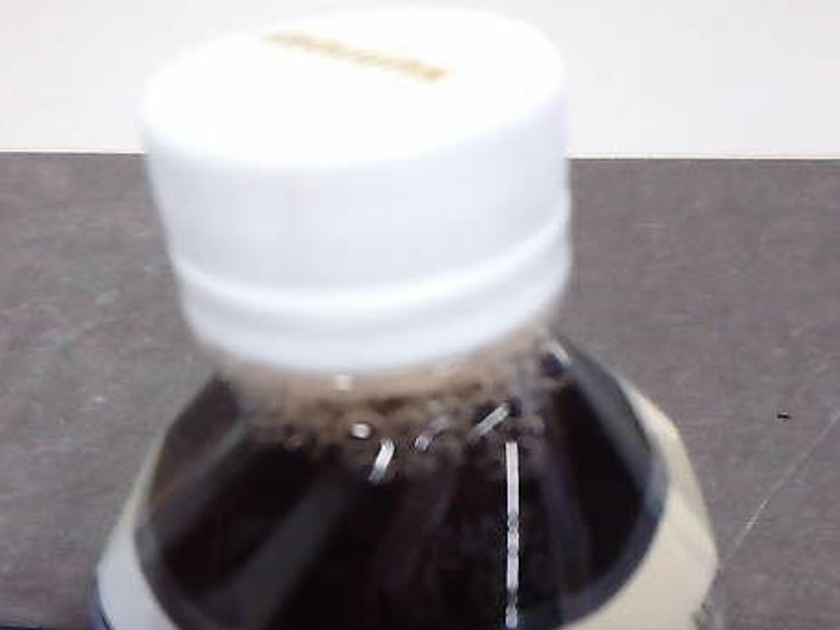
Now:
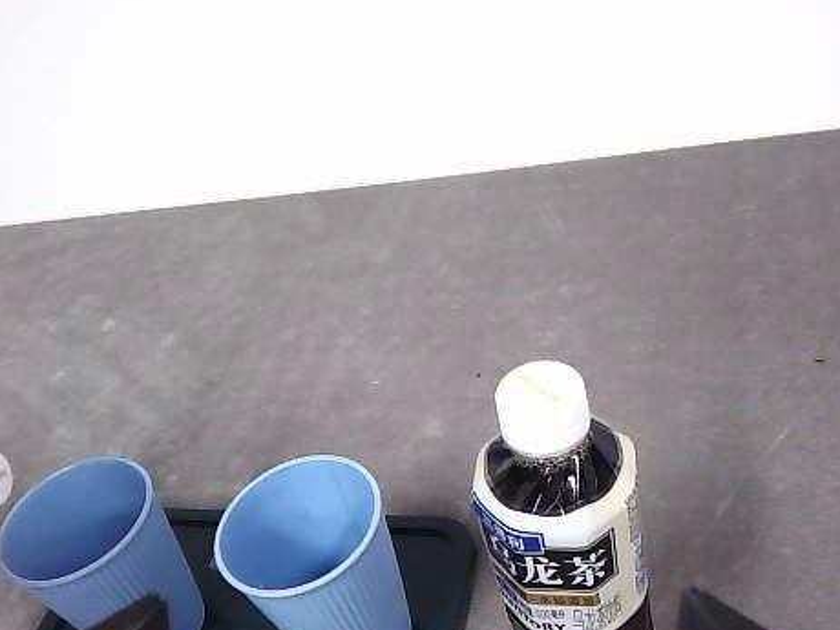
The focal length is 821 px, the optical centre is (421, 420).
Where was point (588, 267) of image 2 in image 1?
hidden
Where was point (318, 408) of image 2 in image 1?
out of view
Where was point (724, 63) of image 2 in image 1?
[625, 50]
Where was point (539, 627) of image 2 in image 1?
out of view
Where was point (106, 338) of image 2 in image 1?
out of view
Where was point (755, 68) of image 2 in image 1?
[661, 64]
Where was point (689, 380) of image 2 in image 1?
hidden
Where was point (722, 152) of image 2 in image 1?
[612, 168]
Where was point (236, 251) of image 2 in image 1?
out of view
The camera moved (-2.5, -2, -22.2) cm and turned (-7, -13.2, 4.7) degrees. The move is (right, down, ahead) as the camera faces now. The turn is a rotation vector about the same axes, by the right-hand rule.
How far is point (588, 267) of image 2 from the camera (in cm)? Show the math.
Same point in image 1: hidden, so can't triangulate
Depth ~ 64.9 cm
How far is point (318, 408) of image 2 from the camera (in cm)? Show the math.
Same point in image 1: out of view, so can't triangulate
Depth ~ 60.8 cm
